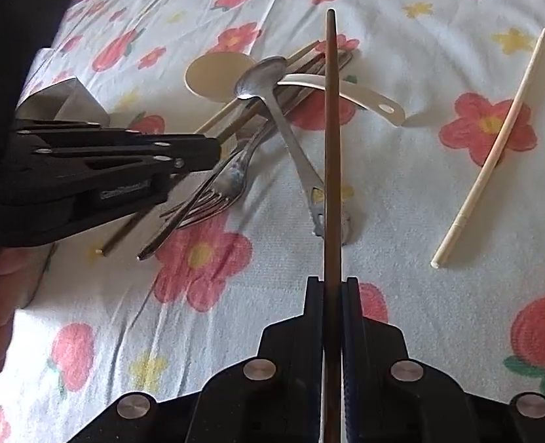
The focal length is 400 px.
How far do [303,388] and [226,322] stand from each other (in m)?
0.133

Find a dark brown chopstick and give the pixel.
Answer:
(330,142)

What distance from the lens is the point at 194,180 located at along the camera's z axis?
0.266 meters

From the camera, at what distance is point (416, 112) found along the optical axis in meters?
0.221

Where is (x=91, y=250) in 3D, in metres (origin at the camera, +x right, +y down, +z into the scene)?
(-0.134, 0.023, 0.277)

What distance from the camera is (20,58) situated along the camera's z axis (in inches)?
4.04

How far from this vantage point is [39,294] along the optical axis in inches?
11.02

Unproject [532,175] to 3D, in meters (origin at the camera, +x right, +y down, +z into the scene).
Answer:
(0.130, -0.022, 0.172)

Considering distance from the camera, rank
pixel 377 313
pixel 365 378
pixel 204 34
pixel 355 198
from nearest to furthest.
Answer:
pixel 365 378 < pixel 377 313 < pixel 355 198 < pixel 204 34

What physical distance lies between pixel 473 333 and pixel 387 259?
0.178 feet

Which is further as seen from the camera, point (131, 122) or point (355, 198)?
point (131, 122)

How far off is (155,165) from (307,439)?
0.109 metres

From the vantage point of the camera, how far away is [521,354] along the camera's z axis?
0.453ft

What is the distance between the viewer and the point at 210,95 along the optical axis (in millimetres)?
280

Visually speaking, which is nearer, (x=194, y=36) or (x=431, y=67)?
(x=431, y=67)

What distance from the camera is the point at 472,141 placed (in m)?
0.196

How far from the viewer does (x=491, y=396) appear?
13.6cm

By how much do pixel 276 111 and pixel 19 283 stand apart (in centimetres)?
17.8
